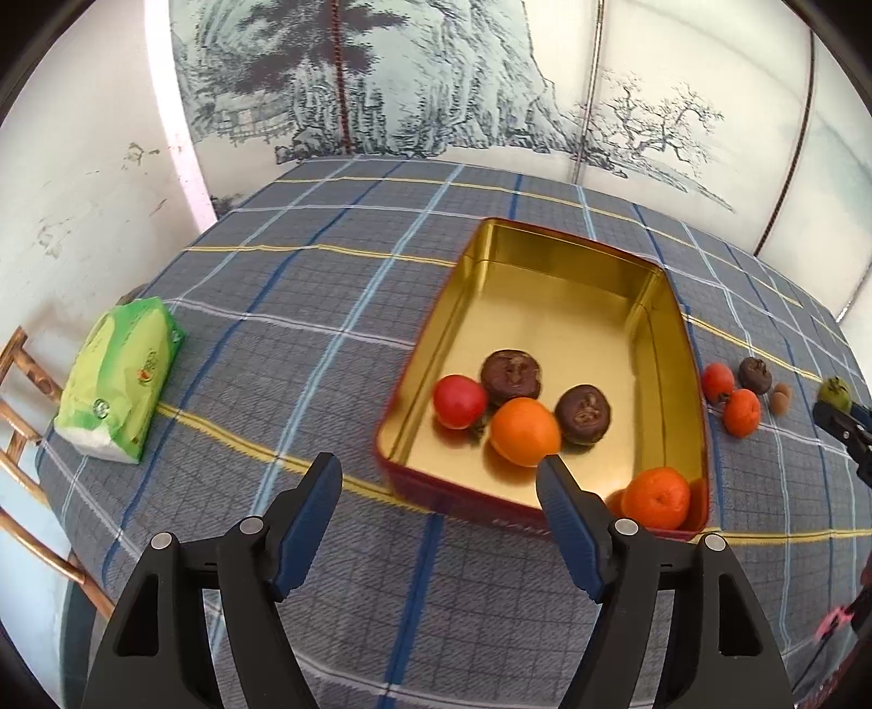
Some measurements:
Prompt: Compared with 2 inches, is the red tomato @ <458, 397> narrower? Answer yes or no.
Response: Yes

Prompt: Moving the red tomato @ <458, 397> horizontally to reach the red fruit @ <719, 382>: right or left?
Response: right

